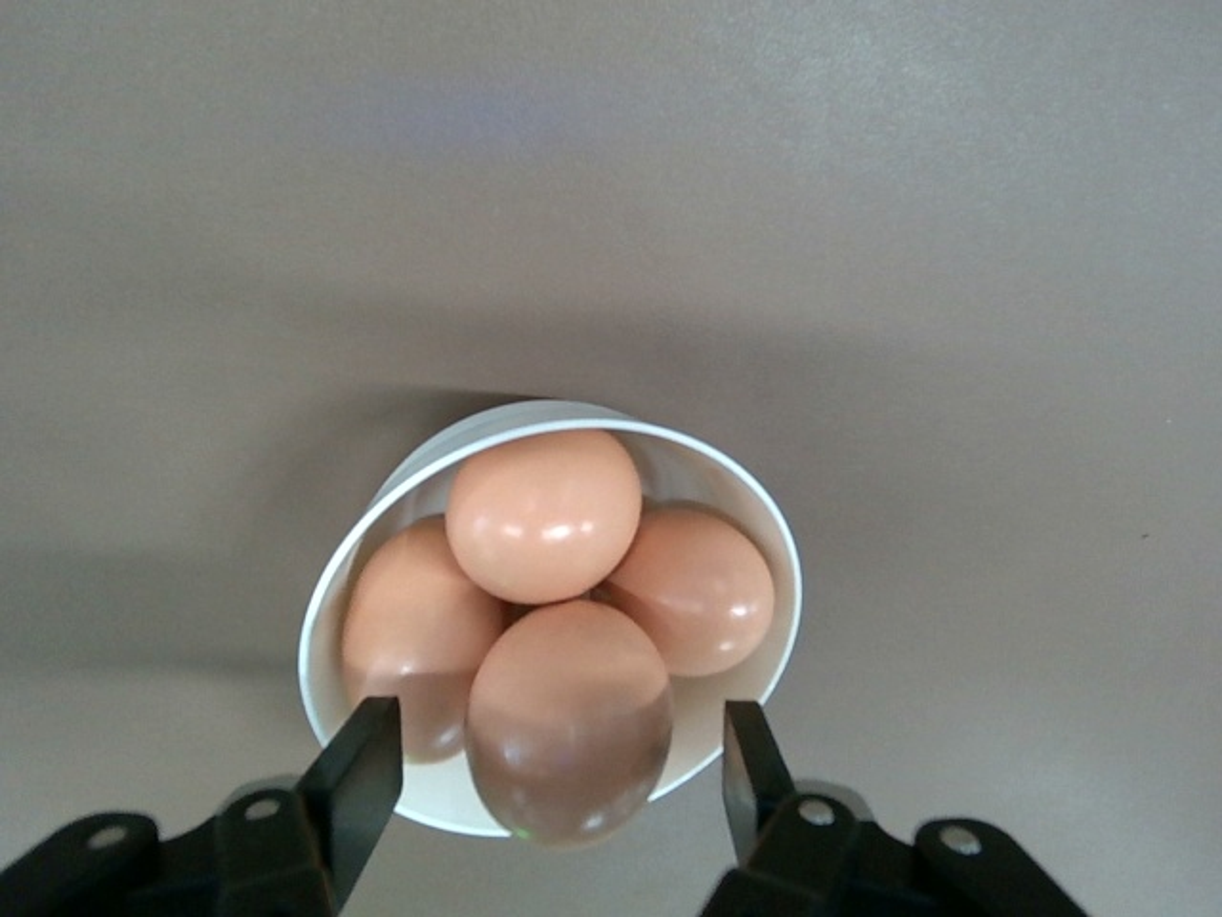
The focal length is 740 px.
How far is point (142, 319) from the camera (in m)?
0.163
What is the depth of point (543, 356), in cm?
19.1
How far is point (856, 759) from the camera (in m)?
0.288
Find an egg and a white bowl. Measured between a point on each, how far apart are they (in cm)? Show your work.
Egg: at (569, 715), depth ≈ 14.1 cm
White bowl: at (680, 467), depth ≈ 18.7 cm
Gap across the image ≈ 5.4 cm
Depth gap = 18.7 - 14.1 = 4.6 cm
Straight-line distance = sqrt(gap across the image^2 + depth gap^2) = sqrt(5.4^2 + 4.6^2) = 7.1 cm
